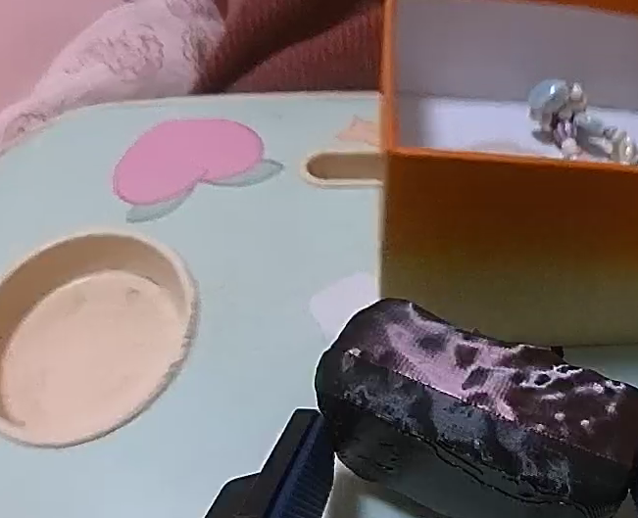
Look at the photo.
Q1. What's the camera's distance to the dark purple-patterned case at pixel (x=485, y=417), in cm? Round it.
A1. Approximately 9 cm.

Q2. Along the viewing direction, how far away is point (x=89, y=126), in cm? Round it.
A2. Approximately 24 cm.

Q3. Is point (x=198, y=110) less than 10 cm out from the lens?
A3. Nope.

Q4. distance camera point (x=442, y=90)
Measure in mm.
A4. Approximately 228 mm.

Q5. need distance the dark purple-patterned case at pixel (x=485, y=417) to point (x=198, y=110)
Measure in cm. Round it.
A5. Approximately 19 cm.

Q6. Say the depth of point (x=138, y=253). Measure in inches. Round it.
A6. Approximately 8 in.

